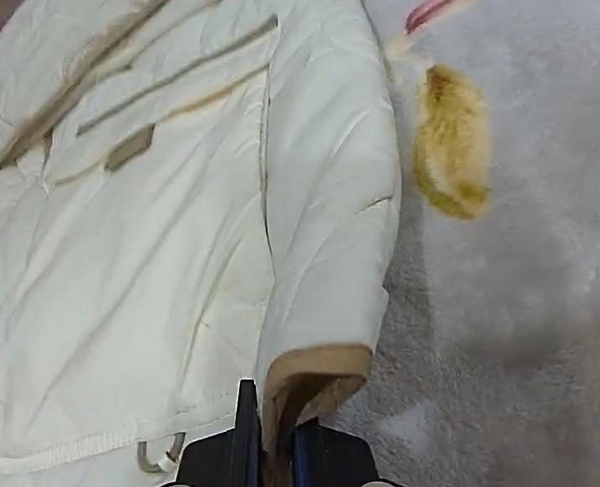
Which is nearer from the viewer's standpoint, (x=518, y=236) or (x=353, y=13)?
(x=518, y=236)

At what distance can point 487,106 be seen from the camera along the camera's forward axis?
16.1 centimetres

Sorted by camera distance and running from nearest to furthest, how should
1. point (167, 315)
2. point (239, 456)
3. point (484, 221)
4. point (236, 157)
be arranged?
point (239, 456)
point (484, 221)
point (167, 315)
point (236, 157)

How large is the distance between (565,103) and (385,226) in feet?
0.259

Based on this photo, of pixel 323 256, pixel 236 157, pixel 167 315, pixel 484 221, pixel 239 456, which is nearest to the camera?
pixel 239 456

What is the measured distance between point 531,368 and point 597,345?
1.7cm

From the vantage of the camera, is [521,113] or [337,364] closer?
[337,364]

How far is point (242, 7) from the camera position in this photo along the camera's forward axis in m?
0.244

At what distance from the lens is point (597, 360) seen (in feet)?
0.329

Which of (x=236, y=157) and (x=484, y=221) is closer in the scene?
(x=484, y=221)

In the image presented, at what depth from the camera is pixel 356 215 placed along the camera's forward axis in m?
0.123

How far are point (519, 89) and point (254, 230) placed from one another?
0.327 feet

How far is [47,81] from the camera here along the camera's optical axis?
1.087 ft

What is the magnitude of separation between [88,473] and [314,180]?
119 mm

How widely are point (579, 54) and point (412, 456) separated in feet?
0.453

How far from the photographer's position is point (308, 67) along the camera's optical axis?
0.567 feet

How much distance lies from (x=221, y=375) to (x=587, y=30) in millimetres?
169

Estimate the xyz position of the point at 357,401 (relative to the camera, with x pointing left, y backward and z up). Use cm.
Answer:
(-1.5, -13.0, -4.1)

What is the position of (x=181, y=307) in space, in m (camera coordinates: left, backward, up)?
(0.037, -0.160, -0.020)

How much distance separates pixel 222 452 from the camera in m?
0.091

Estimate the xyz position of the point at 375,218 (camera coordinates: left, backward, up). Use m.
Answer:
(-0.018, -0.121, 0.006)

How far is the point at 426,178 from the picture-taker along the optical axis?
160 mm

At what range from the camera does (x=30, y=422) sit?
0.568ft
